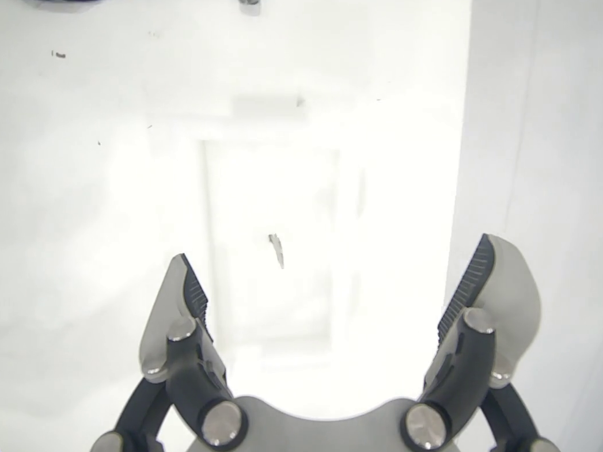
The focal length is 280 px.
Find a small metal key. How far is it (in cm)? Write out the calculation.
Position in the image: (276, 248)
Opposite edges: (271, 234), (284, 263)
Size in the image = √((284 - 271)² + (263 - 234)²) = 32 px
Real size ≈ 3.4 cm
Depth = focal length × real size / size in the image = 280 × 3.4 / 32 = 29.8 cm
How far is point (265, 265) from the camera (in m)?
0.288
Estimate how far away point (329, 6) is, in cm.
23.6
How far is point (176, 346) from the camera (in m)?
0.082
